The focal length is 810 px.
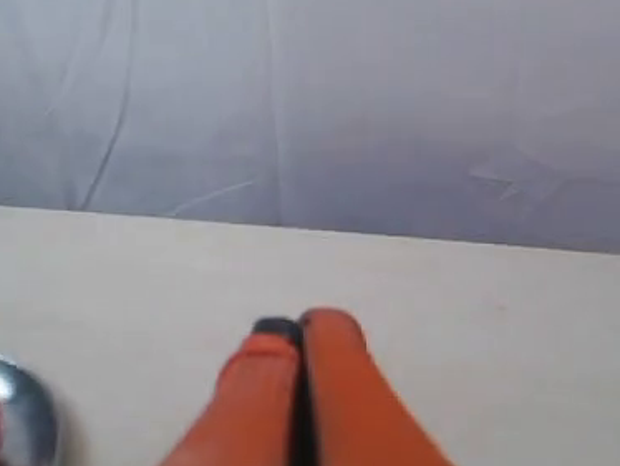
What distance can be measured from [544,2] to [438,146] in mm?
174

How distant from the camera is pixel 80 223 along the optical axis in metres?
0.780

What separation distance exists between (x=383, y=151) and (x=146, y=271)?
0.273 meters

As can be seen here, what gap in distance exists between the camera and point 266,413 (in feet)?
0.292

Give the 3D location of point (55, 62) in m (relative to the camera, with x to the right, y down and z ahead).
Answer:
(-0.275, -0.184, 0.871)

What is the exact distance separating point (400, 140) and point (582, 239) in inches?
8.17

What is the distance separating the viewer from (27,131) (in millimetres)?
931

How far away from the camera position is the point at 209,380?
580 mm

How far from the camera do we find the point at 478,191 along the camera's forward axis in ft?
2.708

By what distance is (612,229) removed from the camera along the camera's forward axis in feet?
2.663

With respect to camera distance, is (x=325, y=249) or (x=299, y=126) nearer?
(x=325, y=249)

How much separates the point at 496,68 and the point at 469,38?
0.125 ft

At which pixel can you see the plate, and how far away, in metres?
[27, 435], 0.532 metres

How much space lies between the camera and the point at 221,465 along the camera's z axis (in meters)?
0.079

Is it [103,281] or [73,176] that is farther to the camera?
[73,176]

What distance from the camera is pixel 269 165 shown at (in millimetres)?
867

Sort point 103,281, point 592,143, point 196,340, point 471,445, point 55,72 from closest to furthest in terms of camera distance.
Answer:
point 471,445, point 196,340, point 103,281, point 592,143, point 55,72

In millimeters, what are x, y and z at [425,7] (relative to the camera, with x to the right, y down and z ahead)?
(106, -207, 736)
